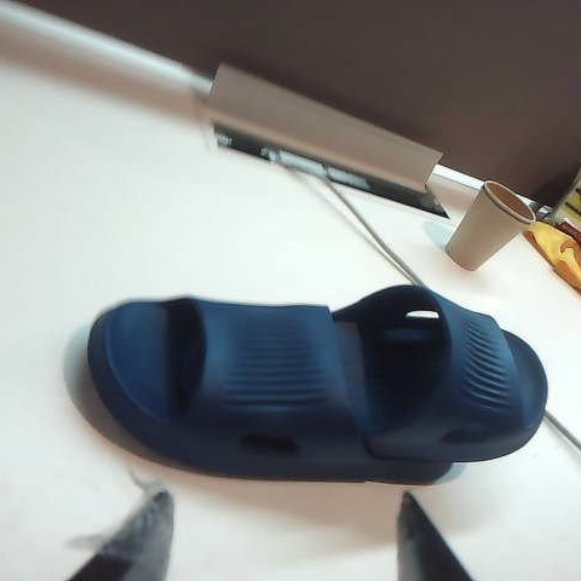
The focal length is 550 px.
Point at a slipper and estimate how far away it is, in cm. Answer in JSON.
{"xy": [396, 386], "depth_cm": 40.1}
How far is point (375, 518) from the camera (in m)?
0.36
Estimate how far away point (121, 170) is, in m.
0.49
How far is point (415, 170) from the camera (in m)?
0.85
